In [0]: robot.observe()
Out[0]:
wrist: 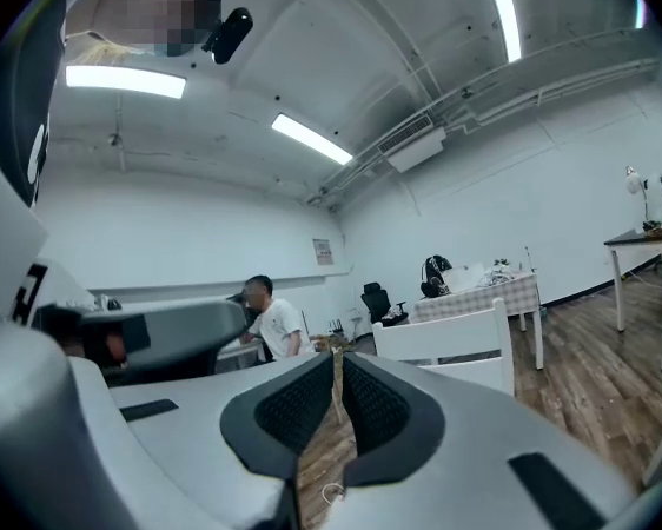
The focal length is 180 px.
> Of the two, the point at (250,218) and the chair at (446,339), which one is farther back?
the point at (250,218)
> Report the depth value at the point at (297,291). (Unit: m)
2.98 m
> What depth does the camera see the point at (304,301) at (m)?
3.03 m
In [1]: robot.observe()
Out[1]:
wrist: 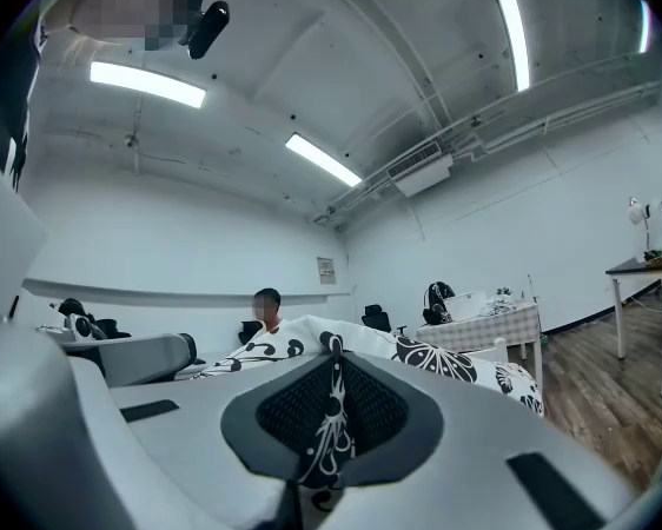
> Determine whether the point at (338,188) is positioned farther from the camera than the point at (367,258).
no
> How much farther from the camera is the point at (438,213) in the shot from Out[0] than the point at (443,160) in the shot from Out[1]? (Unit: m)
0.51 m
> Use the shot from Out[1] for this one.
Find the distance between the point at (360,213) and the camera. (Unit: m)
3.98 m
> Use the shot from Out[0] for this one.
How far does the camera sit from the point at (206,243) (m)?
2.10 m
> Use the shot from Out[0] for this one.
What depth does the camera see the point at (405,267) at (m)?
3.18 m
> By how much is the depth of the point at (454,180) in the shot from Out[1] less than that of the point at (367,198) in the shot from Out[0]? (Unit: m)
1.09 m
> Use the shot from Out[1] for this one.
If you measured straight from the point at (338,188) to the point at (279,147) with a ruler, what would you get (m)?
1.41 m
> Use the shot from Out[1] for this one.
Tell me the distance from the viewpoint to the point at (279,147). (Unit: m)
2.23 m
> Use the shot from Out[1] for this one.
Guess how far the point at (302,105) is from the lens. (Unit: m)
1.75 m
